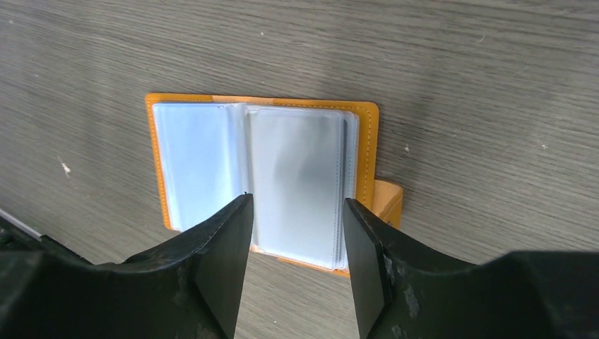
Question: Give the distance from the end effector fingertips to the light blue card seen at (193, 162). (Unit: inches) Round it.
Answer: 4

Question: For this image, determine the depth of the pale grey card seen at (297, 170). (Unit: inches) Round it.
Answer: 7

